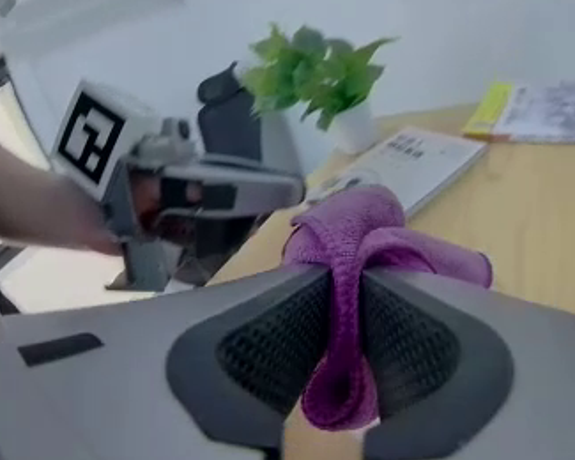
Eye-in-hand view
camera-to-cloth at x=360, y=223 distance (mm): 114
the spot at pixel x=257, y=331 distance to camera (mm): 80
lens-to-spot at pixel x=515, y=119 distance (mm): 287
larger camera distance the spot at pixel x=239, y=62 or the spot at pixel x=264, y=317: spot at pixel x=239, y=62
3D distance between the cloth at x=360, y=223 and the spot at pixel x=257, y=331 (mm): 61
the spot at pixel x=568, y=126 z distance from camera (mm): 215
